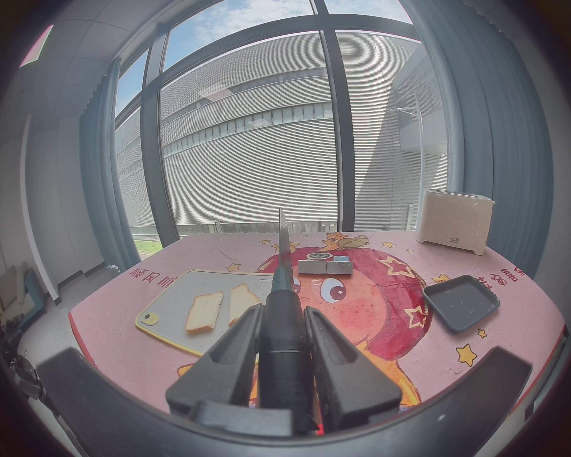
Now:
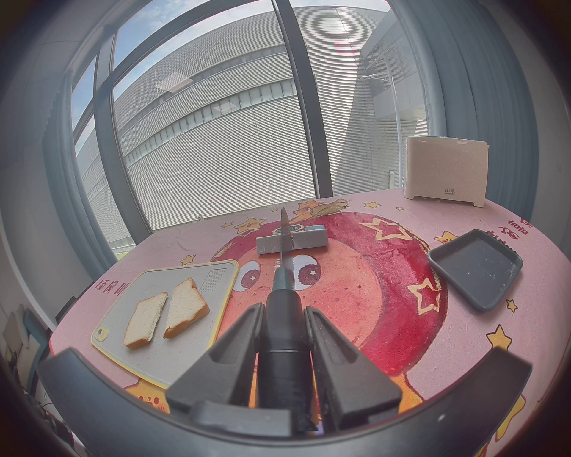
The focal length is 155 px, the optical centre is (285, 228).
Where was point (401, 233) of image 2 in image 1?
[407, 271]
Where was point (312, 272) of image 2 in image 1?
[340, 292]
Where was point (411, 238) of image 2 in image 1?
[414, 276]
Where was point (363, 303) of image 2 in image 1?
[374, 316]
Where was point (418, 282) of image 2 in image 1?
[413, 307]
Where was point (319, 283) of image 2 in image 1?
[345, 300]
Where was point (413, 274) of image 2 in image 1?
[410, 302]
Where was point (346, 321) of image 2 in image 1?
[362, 325]
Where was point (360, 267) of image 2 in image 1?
[374, 293]
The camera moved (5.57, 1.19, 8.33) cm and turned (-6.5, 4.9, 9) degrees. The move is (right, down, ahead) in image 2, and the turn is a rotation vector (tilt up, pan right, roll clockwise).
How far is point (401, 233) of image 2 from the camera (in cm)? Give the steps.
Match in image 1: (407, 271)
Lens distortion: too large to triangulate
Depth ≈ 22.0 cm
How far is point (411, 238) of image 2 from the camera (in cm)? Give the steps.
Match in image 1: (414, 276)
Lens distortion: too large to triangulate
Depth ≈ 20.2 cm
